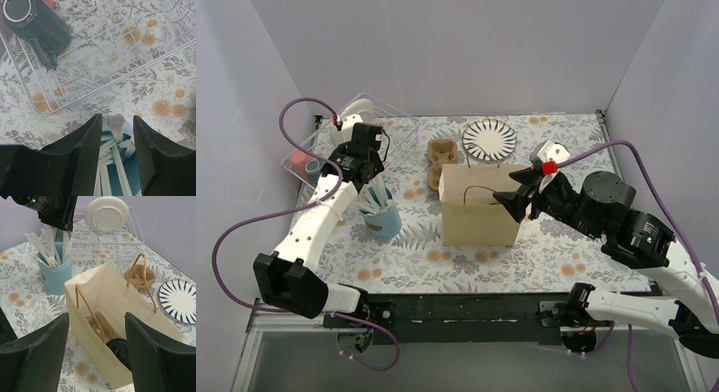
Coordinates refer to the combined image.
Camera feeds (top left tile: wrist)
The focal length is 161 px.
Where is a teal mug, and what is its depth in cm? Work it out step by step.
Location: (40, 24)
Edges: (23, 40), (54, 12)
Apparent span = √((54 − 23)² + (40 − 12)²) = 42 px
True span ≈ 7.3 cm
Distance from the camera = focal length × true span / apparent span = 161 × 7.3 / 42 = 28.0 cm
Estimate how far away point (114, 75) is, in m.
0.366
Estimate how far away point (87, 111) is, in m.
0.364
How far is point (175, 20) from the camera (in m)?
0.368
